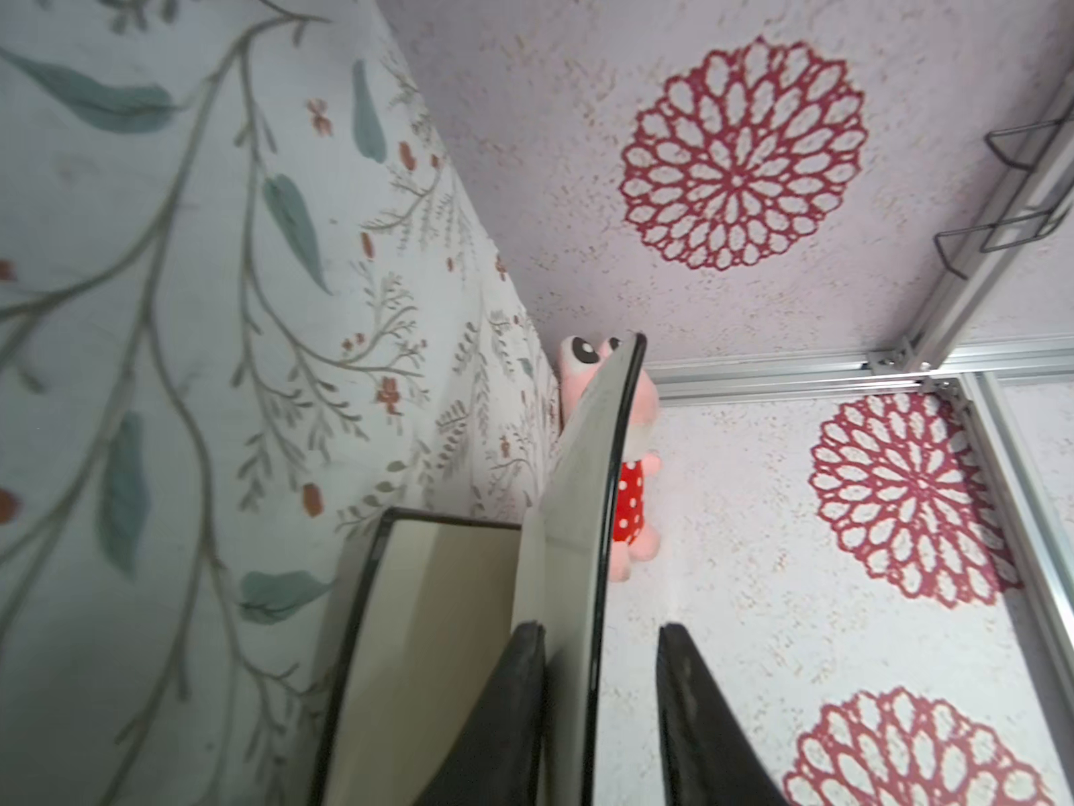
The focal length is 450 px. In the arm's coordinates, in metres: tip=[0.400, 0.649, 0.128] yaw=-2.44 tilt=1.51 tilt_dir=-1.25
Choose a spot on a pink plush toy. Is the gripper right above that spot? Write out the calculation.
Pink plush toy: pixel (636, 541)
Going straight down, the gripper lands at: (224, 668)
Offset right in the image ≈ 0.312 m
Offset up in the image ≈ 0.158 m
Image right, in the arm's axes = (cos(yaw), sin(yaw)) = (cos(-2.44), sin(-2.44)) = (-0.764, -0.645)
Image up, in the arm's axes = (-sin(yaw), cos(yaw)) = (0.645, -0.764)
Move = offset right × image right + offset up × image up = 0.312 × (-0.764, -0.645) + 0.158 × (0.645, -0.764) = (-0.136, -0.322) m
Goal = tip + move = (0.400, 0.649) + (-0.136, -0.322) = (0.264, 0.327) m
Distance to move = √((-0.136)² + (-0.322)²) = 0.350 m
Lined up (within 0.02 m)? 0.350 ≥ 0.02, so no
